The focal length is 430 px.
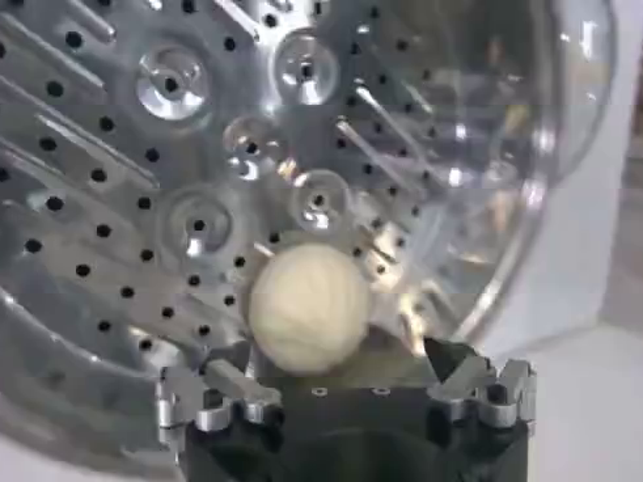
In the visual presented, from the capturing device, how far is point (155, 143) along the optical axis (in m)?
0.21

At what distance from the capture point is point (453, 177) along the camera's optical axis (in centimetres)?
29.1

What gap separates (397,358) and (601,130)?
502 millimetres

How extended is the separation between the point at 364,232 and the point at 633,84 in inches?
20.74

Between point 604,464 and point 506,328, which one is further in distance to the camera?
point 506,328

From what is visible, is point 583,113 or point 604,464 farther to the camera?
point 583,113

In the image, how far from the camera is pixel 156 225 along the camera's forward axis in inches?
8.78

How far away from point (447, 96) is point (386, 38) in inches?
2.22

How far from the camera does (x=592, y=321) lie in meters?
0.67

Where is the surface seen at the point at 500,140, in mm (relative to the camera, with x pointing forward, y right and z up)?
(252, 106, 59)

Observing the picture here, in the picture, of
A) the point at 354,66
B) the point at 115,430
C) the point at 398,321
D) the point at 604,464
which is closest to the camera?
the point at 115,430

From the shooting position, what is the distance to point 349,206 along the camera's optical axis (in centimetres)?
26.7

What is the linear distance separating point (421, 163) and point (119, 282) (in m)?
0.20

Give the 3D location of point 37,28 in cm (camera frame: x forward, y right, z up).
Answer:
(17.9, -12.0, 9.0)

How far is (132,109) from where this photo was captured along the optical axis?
0.20m

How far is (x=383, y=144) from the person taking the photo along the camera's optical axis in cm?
26.8

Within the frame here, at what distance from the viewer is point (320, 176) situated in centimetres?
25.4

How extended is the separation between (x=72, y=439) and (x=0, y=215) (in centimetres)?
10.6

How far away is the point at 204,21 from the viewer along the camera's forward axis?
20.6 cm

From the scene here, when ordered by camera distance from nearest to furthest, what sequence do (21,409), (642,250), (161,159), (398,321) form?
(21,409) → (161,159) → (398,321) → (642,250)

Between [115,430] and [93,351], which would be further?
[93,351]

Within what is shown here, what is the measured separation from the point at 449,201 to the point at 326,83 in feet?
0.38

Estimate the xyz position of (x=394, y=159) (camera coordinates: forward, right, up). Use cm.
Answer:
(27.5, 4.7, 5.2)
